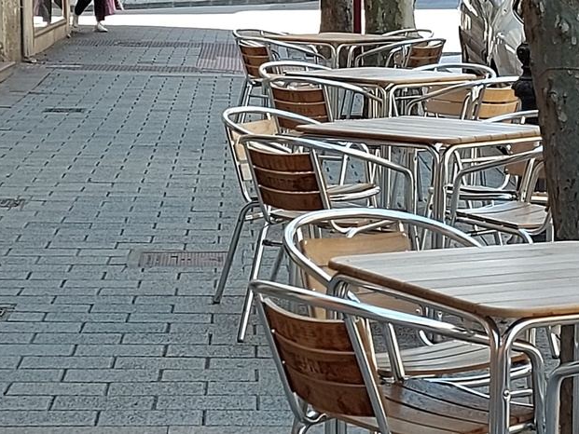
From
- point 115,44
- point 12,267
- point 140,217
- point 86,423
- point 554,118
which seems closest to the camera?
point 554,118

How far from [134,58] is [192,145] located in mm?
6978

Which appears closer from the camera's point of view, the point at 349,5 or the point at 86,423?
the point at 86,423

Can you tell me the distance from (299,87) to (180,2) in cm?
2156

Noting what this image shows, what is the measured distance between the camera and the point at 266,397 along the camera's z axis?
4637 millimetres

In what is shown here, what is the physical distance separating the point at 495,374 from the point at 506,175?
164 inches

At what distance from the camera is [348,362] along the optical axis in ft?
8.29

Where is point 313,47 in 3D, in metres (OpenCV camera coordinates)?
(0.21, -1.45, 10.75)

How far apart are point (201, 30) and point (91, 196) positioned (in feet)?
46.3

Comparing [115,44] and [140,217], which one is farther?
[115,44]

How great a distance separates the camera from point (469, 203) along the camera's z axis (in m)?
6.70

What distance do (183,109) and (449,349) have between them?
927cm

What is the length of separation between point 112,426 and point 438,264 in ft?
5.95

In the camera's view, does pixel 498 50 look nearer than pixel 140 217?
No

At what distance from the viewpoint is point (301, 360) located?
261 centimetres

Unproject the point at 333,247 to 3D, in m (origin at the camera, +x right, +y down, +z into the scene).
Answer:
(0.14, 0.09, 3.93)

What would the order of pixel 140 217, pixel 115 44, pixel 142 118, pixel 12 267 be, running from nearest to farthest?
1. pixel 12 267
2. pixel 140 217
3. pixel 142 118
4. pixel 115 44

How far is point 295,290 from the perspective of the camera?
2.63 meters

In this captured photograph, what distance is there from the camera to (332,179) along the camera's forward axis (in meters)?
8.85

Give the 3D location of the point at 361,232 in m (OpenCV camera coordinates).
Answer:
(0.26, 0.06, 4.61)

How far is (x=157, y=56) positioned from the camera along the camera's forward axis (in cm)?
1725

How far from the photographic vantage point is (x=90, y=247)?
271 inches

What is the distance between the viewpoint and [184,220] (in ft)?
25.0
